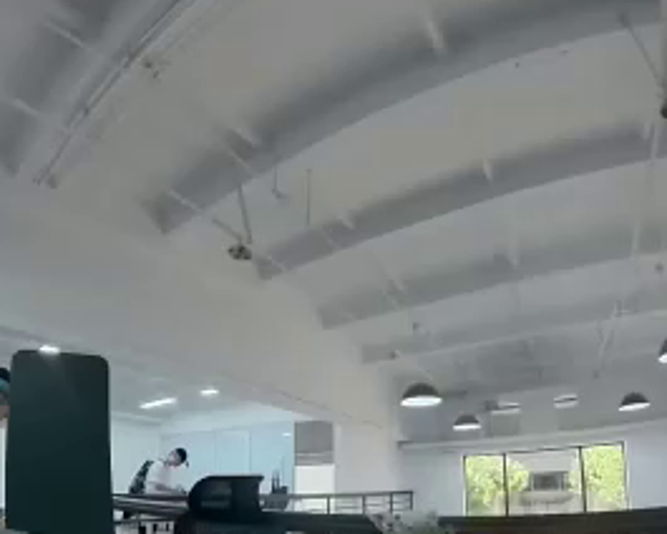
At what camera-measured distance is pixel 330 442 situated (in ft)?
19.453

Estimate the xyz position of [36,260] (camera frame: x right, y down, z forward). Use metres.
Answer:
(-2.601, -0.236, 2.918)

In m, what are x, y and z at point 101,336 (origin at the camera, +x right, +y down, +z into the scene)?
(-2.244, 0.551, 3.288)

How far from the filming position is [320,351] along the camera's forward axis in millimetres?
5867

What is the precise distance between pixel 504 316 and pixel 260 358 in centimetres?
371.9

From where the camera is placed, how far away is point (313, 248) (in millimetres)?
4569

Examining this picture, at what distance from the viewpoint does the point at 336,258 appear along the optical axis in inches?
190.37

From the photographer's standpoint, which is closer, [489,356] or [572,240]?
[572,240]

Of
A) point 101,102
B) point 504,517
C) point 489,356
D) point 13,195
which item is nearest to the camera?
point 504,517

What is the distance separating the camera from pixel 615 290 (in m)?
4.912

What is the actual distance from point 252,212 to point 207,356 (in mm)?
1712

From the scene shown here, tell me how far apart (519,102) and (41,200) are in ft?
13.347

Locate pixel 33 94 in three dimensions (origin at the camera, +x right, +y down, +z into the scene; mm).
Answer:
(-2050, -1416, 2364)

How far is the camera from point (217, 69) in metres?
2.689

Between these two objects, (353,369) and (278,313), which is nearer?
(278,313)

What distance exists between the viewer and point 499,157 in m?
3.553

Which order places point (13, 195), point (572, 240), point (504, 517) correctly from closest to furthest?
point (504, 517) < point (13, 195) < point (572, 240)

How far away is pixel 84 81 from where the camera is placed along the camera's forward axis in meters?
2.307

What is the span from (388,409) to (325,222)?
4.186m

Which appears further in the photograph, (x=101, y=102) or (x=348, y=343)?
(x=348, y=343)

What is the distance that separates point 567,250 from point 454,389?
11.588 feet

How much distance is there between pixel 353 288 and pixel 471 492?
14.896 ft

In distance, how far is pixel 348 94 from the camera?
296.5 cm
